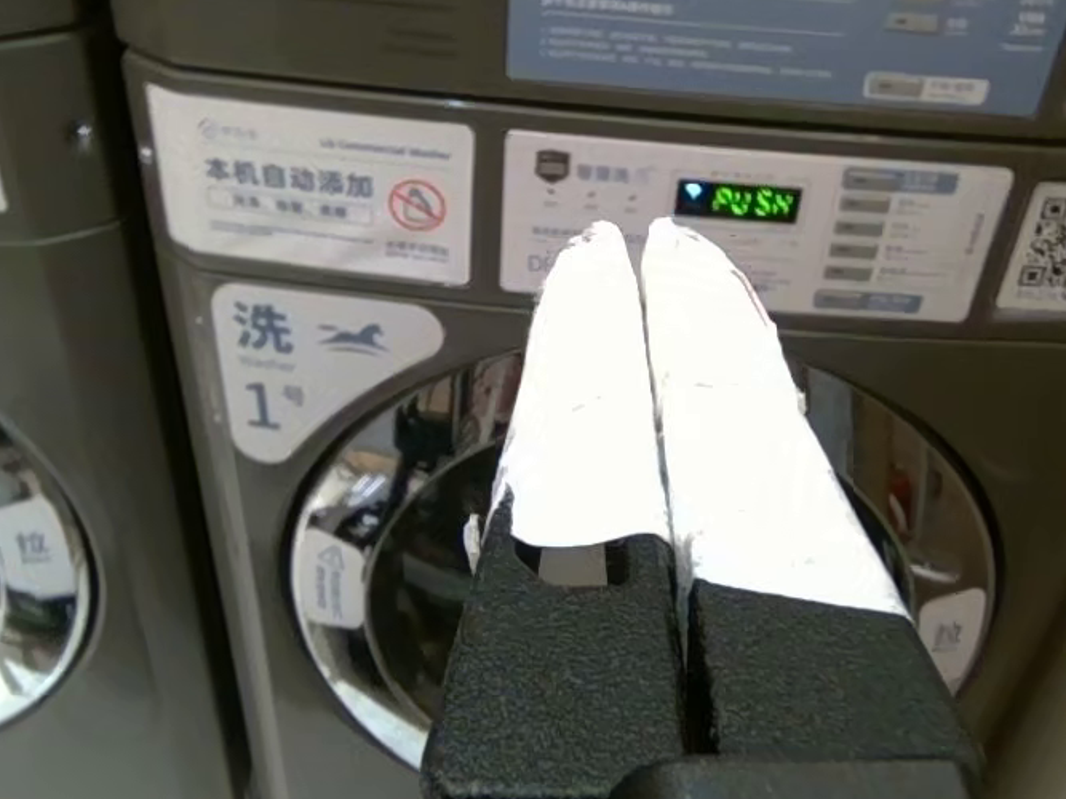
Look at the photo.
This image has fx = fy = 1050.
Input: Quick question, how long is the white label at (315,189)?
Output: 7.4 inches
